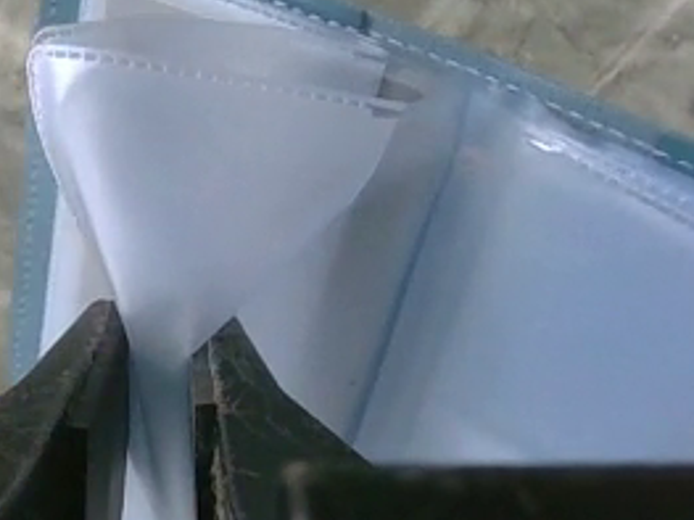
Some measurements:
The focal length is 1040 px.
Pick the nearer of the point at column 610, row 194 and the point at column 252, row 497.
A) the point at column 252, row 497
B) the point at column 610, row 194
A) the point at column 252, row 497
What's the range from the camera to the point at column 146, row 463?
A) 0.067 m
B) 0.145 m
B) 0.145 m
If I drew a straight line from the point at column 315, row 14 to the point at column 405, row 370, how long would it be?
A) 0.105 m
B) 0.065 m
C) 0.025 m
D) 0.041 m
B) 0.065 m
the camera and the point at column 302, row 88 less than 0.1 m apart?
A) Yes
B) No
B) No
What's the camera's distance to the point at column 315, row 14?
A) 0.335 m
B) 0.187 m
B) 0.187 m
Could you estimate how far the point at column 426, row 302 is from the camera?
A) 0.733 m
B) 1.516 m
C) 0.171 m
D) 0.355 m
C) 0.171 m
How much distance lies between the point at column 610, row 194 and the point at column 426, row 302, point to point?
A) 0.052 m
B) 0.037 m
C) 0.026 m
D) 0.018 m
B) 0.037 m
